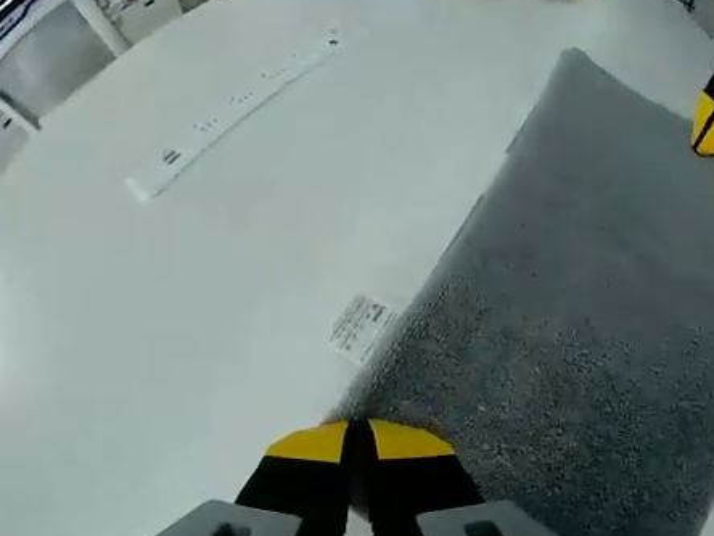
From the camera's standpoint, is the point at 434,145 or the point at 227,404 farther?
the point at 434,145

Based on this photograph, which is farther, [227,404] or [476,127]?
[476,127]

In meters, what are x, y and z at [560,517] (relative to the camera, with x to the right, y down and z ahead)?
(0.076, 0.096, 0.086)

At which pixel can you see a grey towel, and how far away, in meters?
(595, 311), 0.121 meters

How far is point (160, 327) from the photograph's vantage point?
168mm

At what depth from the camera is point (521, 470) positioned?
0.10 m

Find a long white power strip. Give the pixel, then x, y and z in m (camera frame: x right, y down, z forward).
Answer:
(233,110), at (-0.108, -0.136, 0.261)

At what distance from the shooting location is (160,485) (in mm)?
125

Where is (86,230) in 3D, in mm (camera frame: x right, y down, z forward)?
(-235, -31, 225)

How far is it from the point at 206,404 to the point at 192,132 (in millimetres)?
226

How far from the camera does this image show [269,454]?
83 millimetres

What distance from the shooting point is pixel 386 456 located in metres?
0.08

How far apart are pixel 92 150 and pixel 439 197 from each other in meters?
0.39

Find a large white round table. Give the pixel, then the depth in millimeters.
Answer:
[161, 327], 168 millimeters

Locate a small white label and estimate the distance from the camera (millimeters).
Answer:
(361,327), 152 millimeters

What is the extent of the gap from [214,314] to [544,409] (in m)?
0.16

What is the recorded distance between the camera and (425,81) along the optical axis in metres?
0.24

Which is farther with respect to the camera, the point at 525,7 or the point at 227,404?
the point at 525,7

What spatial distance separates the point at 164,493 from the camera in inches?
4.82

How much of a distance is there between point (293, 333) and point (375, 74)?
0.726 ft

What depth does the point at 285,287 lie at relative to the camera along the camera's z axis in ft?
0.55
